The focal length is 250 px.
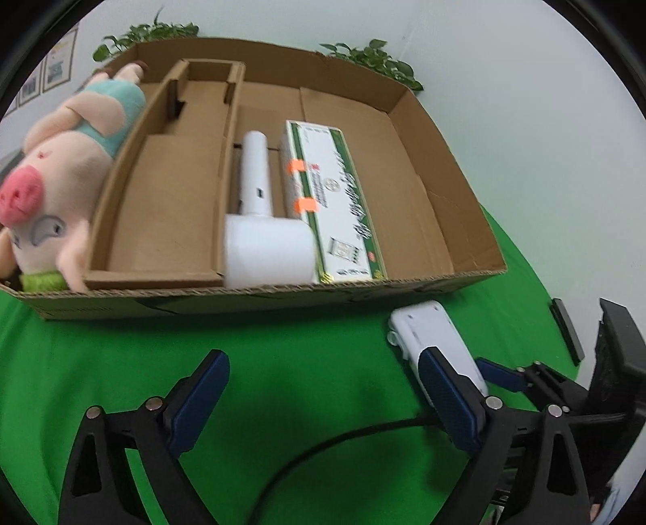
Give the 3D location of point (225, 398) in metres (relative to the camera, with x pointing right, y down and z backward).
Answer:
(-0.063, 0.078, -0.140)

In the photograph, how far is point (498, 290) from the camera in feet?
1.114

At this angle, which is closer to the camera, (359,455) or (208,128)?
(359,455)

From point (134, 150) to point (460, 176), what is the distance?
14.18 inches

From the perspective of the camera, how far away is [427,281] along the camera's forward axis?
0.176m

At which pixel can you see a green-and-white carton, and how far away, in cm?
(335, 202), 20.3 cm

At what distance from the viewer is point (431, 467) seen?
0.474 feet

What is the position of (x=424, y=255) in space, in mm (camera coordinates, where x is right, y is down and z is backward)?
(124, -28, -279)

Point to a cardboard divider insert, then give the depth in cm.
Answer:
(174, 194), 14.1 cm

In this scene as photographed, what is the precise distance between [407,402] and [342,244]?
0.140m

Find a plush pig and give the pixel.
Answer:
[69, 161]

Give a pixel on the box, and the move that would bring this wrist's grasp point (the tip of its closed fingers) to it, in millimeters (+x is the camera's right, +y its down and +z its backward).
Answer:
(259, 295), offset (-33, -26, 3)

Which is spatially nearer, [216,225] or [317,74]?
[216,225]

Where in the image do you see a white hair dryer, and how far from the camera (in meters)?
(263, 230), 0.149 meters

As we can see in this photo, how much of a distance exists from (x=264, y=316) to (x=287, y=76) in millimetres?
370

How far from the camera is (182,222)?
0.137m

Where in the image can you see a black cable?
(323, 448)

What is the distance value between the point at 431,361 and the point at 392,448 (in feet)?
0.350

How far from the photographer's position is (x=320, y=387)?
0.546ft

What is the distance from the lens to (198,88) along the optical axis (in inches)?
7.85

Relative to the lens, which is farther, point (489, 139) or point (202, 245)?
point (489, 139)

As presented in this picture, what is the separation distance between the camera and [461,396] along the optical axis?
70mm

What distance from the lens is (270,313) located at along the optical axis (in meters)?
0.190
